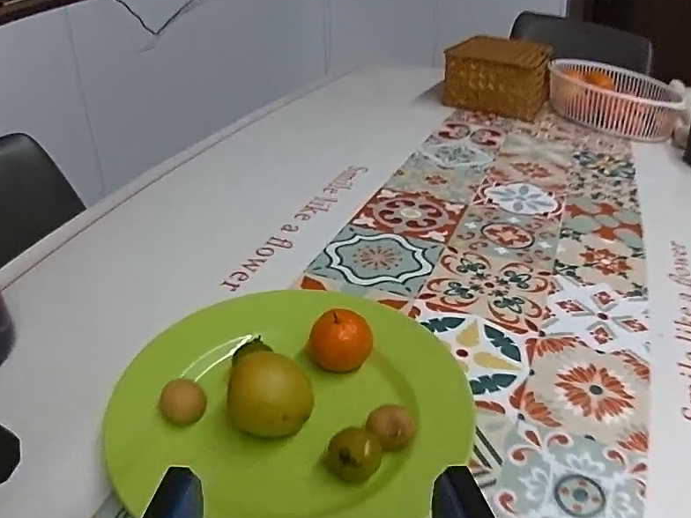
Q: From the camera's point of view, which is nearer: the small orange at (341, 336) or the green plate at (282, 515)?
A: The green plate
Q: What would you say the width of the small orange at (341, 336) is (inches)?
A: Roughly 1.6 inches
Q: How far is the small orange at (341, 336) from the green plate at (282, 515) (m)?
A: Roughly 0.119 meters
